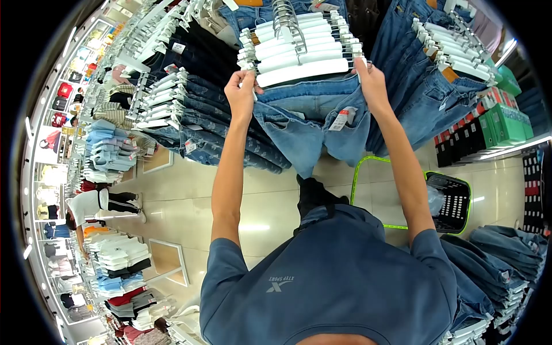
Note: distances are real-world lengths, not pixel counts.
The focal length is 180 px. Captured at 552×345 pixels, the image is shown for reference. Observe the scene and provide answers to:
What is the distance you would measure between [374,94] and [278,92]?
0.713 feet

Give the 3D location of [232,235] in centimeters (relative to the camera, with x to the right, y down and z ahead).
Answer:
(-10.6, 10.2, 33.5)

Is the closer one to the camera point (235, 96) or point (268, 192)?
point (235, 96)

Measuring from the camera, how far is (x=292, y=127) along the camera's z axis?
1.730 feet

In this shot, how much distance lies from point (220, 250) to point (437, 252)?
39.1 centimetres

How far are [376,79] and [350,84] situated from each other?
0.195 feet

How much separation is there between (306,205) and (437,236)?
0.58 metres

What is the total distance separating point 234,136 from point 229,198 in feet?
0.45

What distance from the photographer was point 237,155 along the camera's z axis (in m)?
0.38

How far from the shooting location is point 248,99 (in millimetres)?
346

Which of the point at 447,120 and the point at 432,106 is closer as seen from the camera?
the point at 432,106

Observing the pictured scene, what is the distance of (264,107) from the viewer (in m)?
0.41

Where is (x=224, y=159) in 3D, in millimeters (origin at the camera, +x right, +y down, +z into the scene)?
(-134, -58, 374)

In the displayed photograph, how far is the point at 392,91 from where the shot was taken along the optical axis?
1.887ft

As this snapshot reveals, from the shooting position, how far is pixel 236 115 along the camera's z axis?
1.176 feet

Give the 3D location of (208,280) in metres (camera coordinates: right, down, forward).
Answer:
(-0.127, 0.158, 0.242)

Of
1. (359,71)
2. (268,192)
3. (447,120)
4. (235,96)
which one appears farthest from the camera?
(268,192)

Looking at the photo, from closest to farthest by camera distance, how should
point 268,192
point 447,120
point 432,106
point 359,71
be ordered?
point 359,71 → point 432,106 → point 447,120 → point 268,192

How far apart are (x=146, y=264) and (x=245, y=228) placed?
1.21 meters

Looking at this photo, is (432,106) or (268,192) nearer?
(432,106)

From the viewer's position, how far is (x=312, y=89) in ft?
1.21

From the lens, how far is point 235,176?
1.265 feet

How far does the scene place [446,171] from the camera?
1156mm
